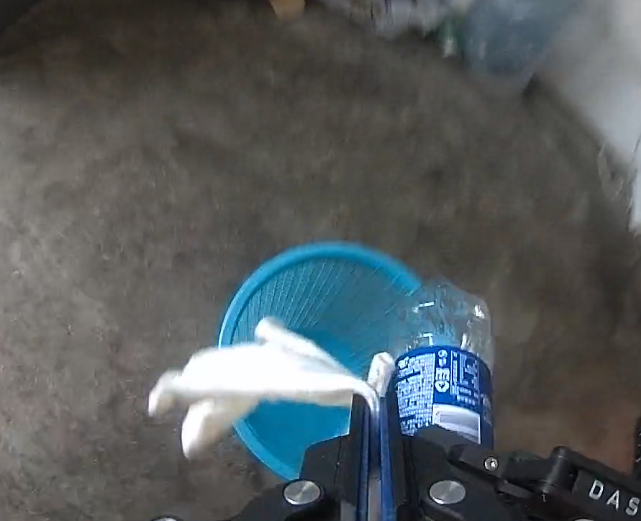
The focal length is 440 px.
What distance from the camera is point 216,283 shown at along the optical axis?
63.9 cm

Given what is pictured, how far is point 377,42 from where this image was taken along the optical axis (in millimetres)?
985

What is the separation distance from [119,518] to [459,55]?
4.041ft

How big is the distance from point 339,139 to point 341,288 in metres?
0.400

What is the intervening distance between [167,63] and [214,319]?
0.523 m

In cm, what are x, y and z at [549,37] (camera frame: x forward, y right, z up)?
(92.6, 56.4, 59.3)

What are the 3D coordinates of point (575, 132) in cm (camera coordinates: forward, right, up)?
(112.2, 74.0, 40.0)

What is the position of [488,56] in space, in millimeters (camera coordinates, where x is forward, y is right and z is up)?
(1012, 418, 545)

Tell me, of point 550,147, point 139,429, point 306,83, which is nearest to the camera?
point 139,429

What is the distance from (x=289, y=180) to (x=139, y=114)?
30.2 cm

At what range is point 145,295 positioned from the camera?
23.70 inches

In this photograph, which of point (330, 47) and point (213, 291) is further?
point (330, 47)

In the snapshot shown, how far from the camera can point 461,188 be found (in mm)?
864

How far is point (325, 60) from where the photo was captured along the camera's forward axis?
90.1 cm

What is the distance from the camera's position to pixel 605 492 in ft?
0.348

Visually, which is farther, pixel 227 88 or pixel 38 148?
pixel 227 88

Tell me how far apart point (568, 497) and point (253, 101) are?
31.92 inches

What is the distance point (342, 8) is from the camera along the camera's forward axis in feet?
3.234

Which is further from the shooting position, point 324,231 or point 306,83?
point 306,83

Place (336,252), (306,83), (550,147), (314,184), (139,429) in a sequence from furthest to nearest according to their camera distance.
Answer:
(550,147) → (306,83) → (314,184) → (139,429) → (336,252)

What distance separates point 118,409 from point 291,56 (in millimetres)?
745

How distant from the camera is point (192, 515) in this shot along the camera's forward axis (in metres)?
0.500

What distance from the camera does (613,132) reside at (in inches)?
44.84
